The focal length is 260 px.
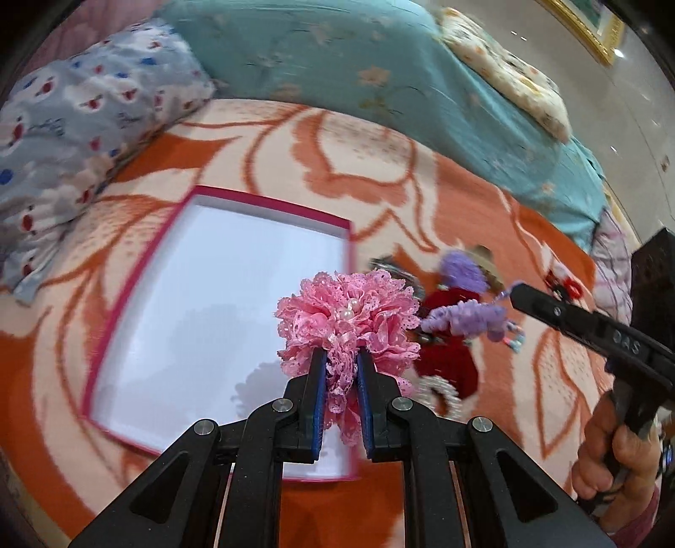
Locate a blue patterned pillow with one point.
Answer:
(84, 126)

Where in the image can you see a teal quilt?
(338, 55)

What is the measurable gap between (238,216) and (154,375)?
0.23m

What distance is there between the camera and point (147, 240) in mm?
257

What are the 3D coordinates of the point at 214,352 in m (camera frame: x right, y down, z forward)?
(-0.115, 0.058, 0.216)

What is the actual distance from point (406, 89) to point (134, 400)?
2.265 feet

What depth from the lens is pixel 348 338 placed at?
12.7cm

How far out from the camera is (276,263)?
302 millimetres

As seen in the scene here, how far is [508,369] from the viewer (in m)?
0.30

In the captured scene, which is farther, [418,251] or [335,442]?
[418,251]

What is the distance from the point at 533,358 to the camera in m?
0.32

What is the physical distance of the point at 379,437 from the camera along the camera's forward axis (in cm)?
7.0

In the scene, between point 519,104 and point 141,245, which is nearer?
point 141,245

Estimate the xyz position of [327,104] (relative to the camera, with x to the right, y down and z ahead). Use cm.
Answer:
(-3.2, -41.3, 48.6)

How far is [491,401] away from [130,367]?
1.252 ft

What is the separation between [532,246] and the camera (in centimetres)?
54.3

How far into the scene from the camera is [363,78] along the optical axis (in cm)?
43.7

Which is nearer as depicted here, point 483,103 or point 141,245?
point 141,245

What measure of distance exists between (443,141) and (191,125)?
575mm
